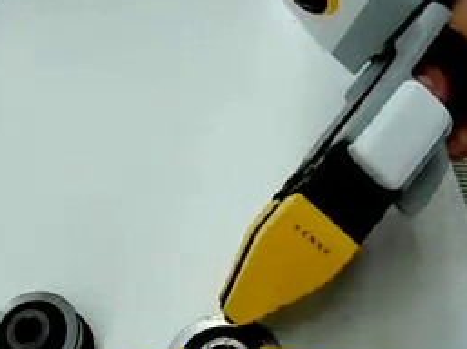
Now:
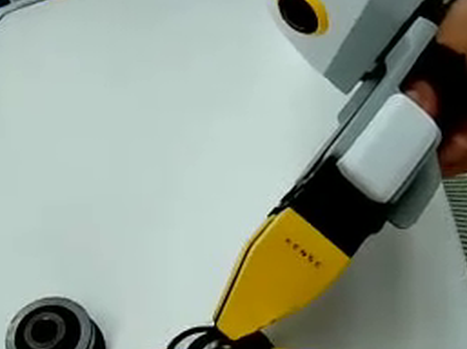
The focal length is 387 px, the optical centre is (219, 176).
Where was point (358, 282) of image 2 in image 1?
[367, 270]
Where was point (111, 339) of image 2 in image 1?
[102, 337]
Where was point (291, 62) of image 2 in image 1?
[293, 40]
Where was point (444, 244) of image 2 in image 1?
[455, 231]
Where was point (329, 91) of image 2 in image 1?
[334, 68]
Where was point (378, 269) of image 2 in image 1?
[387, 257]
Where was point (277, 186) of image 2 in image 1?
[277, 166]
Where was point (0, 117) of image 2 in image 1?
out of view
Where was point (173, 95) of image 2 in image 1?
[166, 72]
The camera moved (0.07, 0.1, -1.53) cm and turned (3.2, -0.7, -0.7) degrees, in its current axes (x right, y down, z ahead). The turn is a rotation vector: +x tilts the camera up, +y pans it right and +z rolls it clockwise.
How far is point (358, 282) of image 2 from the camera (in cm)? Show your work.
Same point in image 1: (367, 270)
Lens distortion: too large to triangulate
Estimated depth ≈ 18.3 cm
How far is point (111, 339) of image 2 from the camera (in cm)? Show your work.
Same point in image 1: (102, 337)
Lens distortion: too large to triangulate
Estimated depth ≈ 16.2 cm
